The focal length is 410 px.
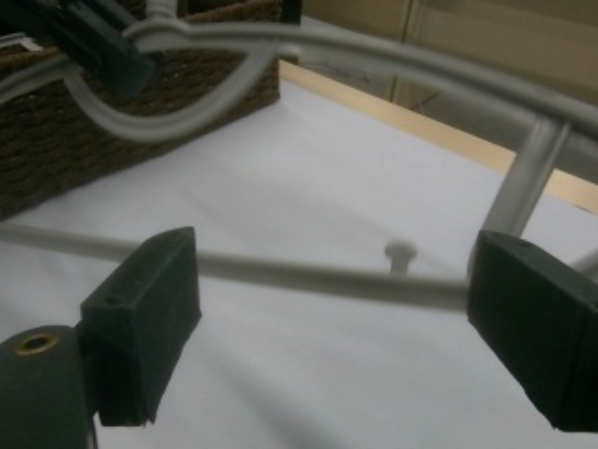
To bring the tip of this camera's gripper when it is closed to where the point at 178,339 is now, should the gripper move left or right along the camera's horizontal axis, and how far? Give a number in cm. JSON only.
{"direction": "left", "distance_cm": 3.4}

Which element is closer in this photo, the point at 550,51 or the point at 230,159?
the point at 230,159

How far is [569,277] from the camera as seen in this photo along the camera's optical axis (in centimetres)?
7.6

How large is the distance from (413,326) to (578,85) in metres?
1.494

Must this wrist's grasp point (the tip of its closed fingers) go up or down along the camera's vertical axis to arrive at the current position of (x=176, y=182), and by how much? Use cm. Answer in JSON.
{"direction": "up", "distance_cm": 4.8}

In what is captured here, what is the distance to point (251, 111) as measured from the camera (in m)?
0.489

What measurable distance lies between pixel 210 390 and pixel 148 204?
18.5cm

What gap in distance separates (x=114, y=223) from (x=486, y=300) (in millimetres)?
314

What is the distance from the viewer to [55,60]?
305 millimetres

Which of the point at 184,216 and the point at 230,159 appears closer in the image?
the point at 184,216

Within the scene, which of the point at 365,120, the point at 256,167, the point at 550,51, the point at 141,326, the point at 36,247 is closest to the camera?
the point at 141,326

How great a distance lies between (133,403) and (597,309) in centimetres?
8.0

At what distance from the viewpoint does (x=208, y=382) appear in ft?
0.784

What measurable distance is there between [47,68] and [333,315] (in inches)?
11.00

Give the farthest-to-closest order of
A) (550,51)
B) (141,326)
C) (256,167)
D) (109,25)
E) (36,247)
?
(550,51) → (256,167) → (36,247) → (109,25) → (141,326)

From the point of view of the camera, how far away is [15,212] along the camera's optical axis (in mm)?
337

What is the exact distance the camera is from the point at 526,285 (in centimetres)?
8.2

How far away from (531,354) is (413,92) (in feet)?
6.642

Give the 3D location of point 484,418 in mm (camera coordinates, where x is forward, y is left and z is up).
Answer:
(231, -106, -111)

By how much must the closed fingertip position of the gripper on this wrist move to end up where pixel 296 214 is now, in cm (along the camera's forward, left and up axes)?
(24.5, 1.1, 1.8)

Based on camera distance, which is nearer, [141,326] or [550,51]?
[141,326]

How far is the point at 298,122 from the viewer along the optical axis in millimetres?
481

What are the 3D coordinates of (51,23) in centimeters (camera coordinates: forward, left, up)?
(16.6, 10.3, 8.3)

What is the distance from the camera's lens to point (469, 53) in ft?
5.140

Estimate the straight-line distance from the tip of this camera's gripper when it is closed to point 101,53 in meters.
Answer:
0.146

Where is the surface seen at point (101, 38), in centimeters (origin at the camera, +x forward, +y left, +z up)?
(17.5, 8.6, 8.1)

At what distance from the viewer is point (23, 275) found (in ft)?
0.957
